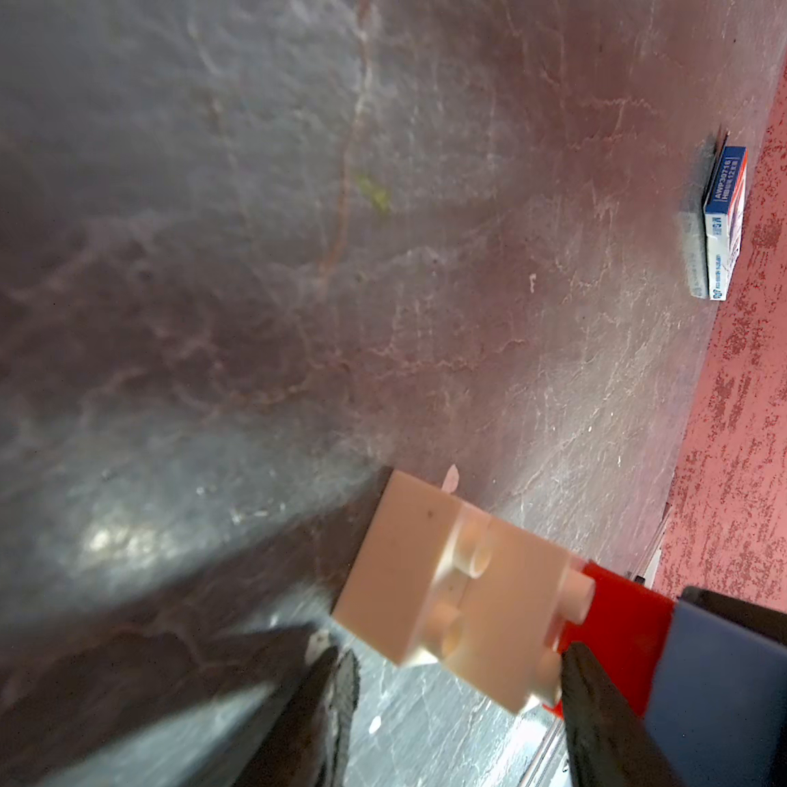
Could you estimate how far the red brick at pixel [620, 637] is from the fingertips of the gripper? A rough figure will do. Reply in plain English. Looks like 3 cm.
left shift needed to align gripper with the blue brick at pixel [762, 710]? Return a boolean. false
